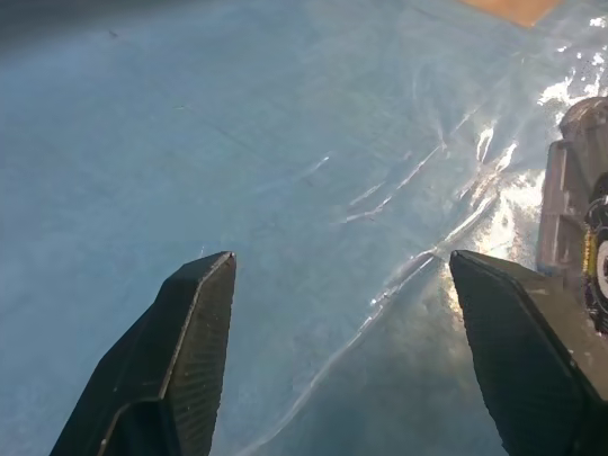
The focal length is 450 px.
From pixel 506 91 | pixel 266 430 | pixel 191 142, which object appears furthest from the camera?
pixel 506 91

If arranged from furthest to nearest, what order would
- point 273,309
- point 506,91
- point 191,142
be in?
point 506,91
point 191,142
point 273,309

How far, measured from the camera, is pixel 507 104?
0.311m

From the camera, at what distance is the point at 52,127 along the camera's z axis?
0.209 m

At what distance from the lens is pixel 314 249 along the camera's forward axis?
0.189 metres

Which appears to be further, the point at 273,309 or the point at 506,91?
the point at 506,91

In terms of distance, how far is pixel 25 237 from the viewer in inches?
6.48

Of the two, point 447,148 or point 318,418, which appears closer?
point 318,418

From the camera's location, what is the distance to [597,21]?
18.70 inches

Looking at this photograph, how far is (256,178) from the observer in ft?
0.695

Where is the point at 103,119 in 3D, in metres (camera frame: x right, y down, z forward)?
(-0.101, -0.055, 0.220)

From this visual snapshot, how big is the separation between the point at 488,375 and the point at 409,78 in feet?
0.856

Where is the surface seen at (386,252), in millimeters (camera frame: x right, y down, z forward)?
(36, 11, 195)

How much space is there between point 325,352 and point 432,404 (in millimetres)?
40

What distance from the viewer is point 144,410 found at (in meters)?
0.060

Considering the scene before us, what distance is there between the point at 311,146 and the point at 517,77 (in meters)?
0.208

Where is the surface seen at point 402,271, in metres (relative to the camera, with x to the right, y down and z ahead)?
(0.042, 0.019, 0.189)

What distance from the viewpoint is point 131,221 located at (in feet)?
0.590

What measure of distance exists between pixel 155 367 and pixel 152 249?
116 mm

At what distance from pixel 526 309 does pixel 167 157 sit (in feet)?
0.580

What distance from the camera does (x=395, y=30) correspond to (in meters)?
0.362

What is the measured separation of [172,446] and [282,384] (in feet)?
0.275

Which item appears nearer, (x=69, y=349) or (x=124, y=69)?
(x=69, y=349)
